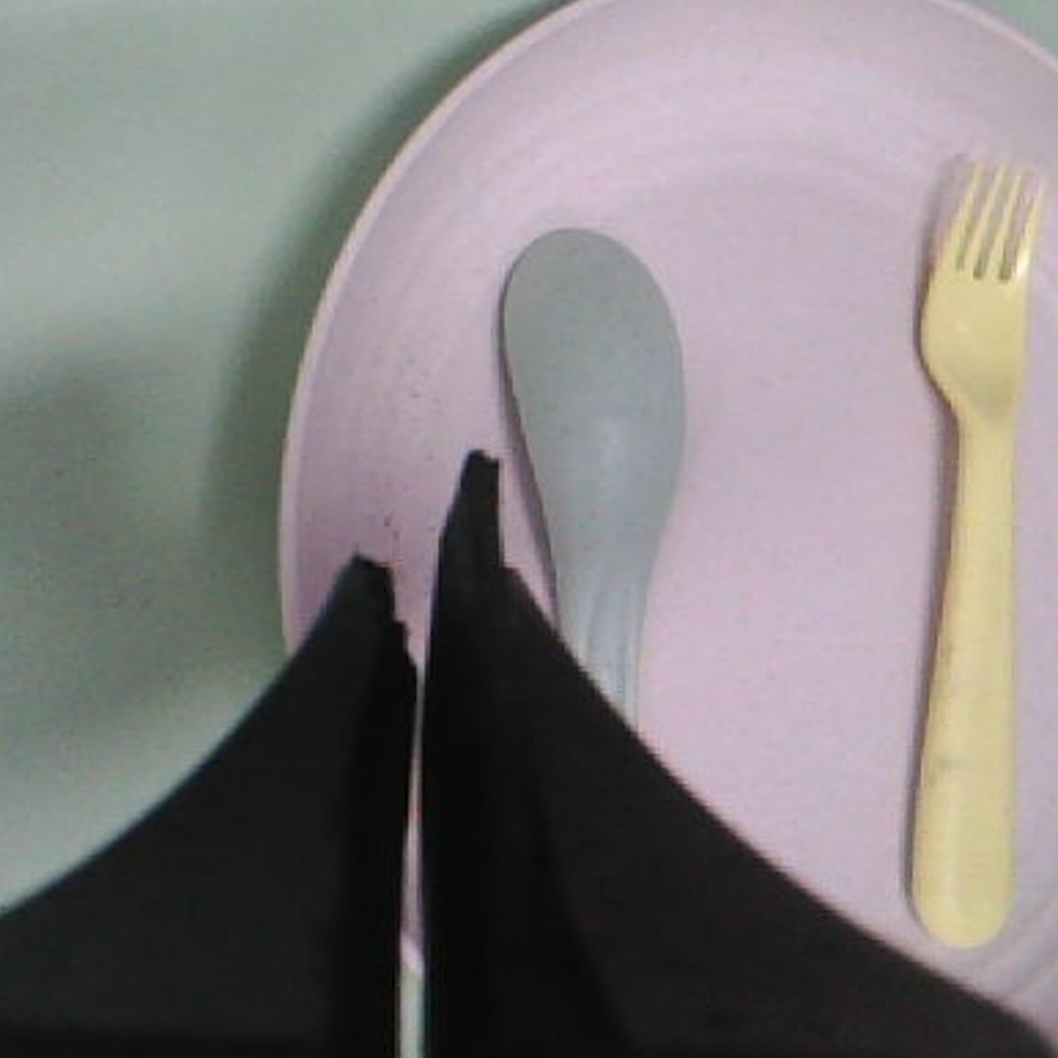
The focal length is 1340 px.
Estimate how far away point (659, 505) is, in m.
0.254
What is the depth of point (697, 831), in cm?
7.9
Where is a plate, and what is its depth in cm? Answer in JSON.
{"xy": [760, 121], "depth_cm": 28.1}
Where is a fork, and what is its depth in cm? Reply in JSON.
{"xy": [974, 308], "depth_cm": 29.5}
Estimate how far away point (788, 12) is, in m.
0.268
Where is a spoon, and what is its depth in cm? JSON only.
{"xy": [590, 341], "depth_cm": 24.8}
